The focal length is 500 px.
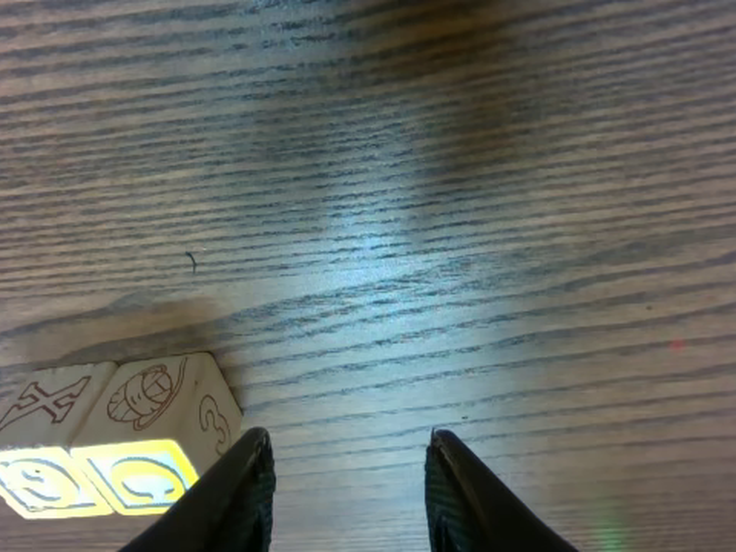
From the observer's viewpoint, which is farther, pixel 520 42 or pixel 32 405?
pixel 32 405

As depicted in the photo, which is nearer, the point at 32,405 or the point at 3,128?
the point at 3,128

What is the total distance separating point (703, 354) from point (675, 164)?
5.9 cm

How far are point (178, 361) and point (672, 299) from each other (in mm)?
131

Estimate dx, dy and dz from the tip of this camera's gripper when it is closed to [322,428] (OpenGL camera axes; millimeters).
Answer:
(-10, -14, -62)

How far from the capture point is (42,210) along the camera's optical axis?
11.6 cm

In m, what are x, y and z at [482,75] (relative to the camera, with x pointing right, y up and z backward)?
(0.022, 0.039, -0.098)

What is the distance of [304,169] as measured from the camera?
10.9 cm

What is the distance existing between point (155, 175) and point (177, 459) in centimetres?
6.8

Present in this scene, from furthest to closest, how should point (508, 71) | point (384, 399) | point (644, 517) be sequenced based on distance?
point (644, 517) → point (384, 399) → point (508, 71)

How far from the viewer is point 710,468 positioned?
163 mm

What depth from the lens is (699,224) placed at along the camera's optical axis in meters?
0.12

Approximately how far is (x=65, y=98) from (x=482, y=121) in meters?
0.09

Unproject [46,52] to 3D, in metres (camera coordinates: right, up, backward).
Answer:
(-0.065, 0.045, -0.096)

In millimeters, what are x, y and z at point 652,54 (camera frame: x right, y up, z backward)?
(54, 42, -95)

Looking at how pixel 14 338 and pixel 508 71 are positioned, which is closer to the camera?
pixel 508 71

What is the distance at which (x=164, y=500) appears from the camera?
0.13m

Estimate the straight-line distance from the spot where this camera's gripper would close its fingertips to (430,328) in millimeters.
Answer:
48

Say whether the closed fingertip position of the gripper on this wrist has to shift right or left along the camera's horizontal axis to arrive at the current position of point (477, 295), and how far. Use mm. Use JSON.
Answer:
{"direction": "right", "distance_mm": 32}

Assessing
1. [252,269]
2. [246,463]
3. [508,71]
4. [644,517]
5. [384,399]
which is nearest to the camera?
[246,463]

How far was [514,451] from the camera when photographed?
16.1 cm

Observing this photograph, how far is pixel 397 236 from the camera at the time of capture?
118 millimetres

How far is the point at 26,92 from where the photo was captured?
3.96 inches

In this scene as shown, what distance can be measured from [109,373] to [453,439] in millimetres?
103

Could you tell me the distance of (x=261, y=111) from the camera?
0.10 m

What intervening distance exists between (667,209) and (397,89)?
66 millimetres

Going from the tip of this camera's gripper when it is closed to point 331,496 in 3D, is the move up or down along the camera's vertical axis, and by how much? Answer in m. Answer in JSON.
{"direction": "down", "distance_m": 0.044}
